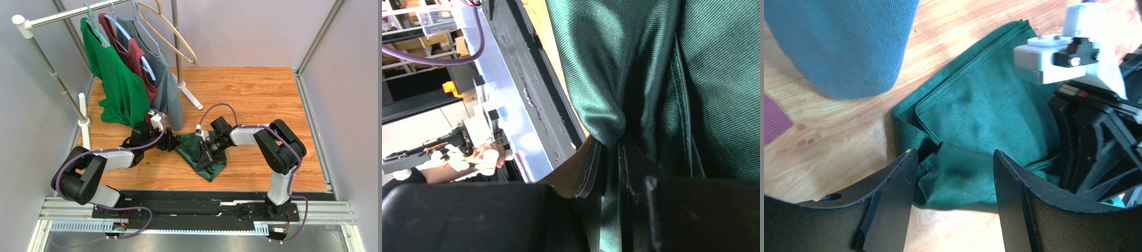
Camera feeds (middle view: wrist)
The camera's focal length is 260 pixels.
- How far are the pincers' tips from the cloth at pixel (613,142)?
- About 3.2 cm.
